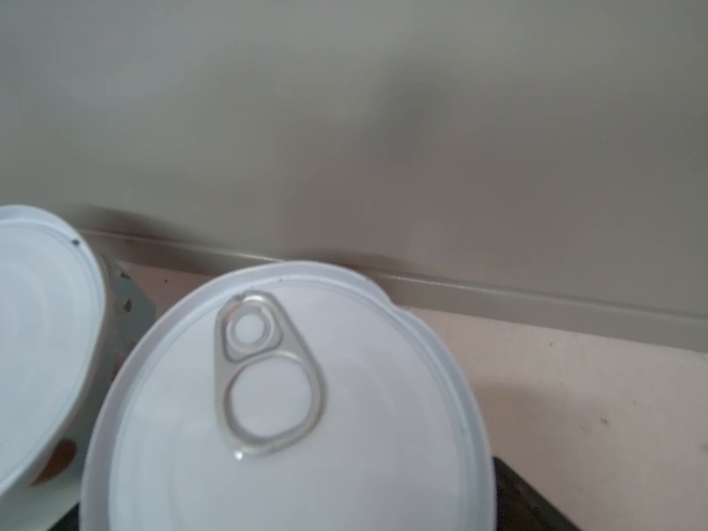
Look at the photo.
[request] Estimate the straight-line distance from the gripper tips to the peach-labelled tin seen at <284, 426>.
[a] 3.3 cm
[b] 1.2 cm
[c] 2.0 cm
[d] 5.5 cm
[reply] a
